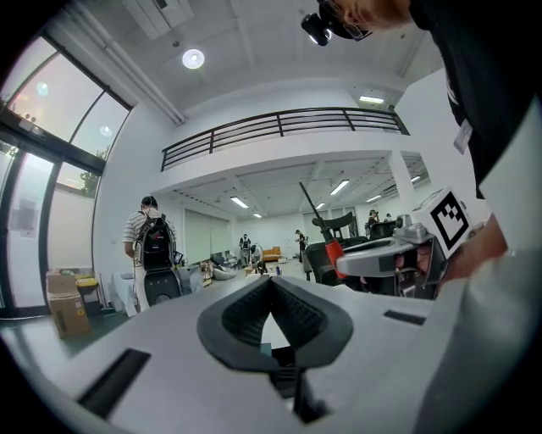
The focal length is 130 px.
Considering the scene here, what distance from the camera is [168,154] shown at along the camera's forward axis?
2.630 metres

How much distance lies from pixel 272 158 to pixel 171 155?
2.679 meters

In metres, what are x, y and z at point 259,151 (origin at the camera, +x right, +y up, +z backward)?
(-0.185, 1.115, -2.068)

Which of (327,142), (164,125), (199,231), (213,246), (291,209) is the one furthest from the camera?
(291,209)

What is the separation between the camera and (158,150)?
8.130 ft

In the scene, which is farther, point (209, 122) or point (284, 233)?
point (284, 233)

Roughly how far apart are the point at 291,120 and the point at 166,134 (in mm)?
3393

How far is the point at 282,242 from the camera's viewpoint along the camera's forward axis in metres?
5.780

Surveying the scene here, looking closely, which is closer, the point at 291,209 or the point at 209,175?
the point at 209,175

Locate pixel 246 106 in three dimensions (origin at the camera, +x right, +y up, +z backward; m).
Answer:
(-0.588, 2.754, -2.620)

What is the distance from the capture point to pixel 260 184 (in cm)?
343.0

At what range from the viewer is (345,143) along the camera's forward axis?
188.8cm

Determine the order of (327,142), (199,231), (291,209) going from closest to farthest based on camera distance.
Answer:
(327,142) → (199,231) → (291,209)

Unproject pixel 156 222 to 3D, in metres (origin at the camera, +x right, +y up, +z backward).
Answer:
(-1.022, -0.058, -0.929)

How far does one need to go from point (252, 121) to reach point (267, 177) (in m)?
1.338

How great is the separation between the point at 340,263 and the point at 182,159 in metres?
3.534

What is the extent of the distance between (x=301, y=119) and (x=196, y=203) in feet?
12.927

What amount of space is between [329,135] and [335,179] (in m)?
1.852

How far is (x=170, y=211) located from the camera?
2.922 metres

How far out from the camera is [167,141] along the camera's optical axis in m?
2.721

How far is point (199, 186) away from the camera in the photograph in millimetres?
3070

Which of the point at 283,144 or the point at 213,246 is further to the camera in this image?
the point at 213,246

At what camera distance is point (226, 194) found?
386.0cm
